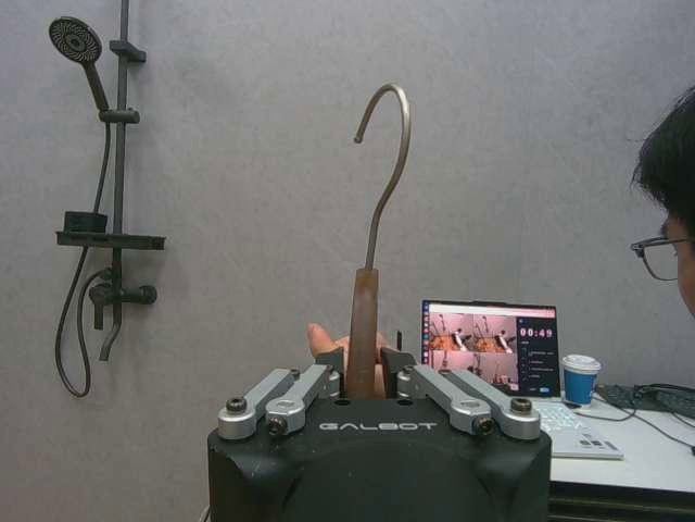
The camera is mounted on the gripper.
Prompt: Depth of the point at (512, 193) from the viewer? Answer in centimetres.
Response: Around 110.8 cm.

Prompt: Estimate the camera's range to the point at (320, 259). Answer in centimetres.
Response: Approximately 114.6 cm.

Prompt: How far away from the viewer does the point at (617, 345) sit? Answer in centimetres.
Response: About 110.1 cm from the camera.

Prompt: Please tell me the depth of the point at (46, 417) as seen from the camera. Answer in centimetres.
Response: Approximately 121.2 cm.

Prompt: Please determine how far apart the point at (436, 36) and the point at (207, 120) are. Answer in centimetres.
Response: Estimated: 73.5 cm.

